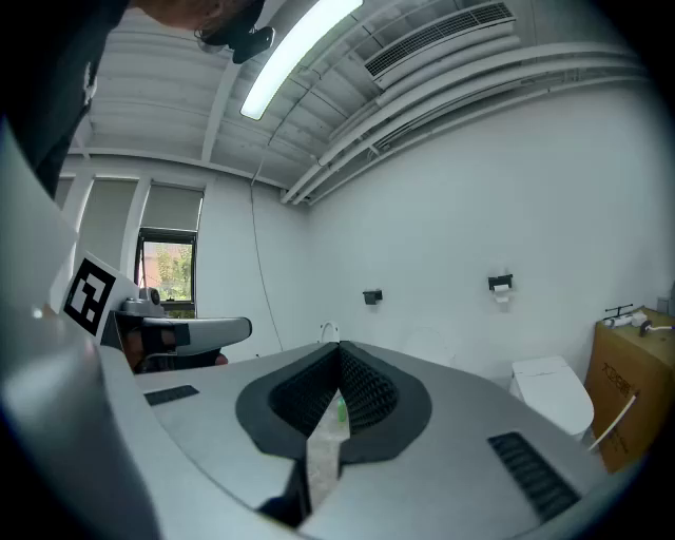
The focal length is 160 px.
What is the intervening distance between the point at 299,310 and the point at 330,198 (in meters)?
1.656

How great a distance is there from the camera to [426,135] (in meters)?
1.143

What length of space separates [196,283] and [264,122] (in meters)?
1.891

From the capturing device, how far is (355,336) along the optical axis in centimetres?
179.1

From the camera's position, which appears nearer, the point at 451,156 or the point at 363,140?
the point at 451,156

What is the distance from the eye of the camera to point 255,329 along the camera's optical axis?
172.7cm

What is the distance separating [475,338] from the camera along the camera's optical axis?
0.949m

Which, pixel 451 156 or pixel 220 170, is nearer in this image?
pixel 451 156

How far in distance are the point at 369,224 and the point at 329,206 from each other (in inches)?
30.90

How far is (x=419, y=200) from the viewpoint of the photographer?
1.319 m

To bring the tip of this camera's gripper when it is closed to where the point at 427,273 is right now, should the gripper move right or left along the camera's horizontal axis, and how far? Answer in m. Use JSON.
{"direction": "right", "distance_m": 0.768}

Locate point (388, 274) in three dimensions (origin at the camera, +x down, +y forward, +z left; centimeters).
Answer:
(10.6, 153.3, -49.1)

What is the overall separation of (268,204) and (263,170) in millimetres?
486

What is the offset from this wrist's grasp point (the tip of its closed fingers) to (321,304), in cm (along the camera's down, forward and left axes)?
(52.7, 214.2, 24.9)

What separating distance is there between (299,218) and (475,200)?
226.8 centimetres

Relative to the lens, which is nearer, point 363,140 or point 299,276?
point 363,140

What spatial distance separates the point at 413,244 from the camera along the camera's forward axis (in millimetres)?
1359

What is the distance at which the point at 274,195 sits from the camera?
2221 millimetres

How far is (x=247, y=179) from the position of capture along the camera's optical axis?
1.950 metres

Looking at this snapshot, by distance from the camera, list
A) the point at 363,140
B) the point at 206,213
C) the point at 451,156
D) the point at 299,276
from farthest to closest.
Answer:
the point at 299,276 → the point at 206,213 → the point at 363,140 → the point at 451,156

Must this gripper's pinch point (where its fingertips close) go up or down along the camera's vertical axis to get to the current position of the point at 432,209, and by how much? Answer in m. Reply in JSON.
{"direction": "up", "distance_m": 0.530}

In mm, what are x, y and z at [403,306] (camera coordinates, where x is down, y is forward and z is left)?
(398, 1411, -605)

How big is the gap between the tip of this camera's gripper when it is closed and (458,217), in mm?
1441

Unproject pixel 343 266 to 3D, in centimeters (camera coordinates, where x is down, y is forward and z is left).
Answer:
(2.8, 197.2, -5.4)

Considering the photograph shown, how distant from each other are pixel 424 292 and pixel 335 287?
3.615ft

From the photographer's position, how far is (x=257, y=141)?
1.504 metres

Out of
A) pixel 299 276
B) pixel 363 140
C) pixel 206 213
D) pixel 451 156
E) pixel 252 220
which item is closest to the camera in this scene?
pixel 451 156
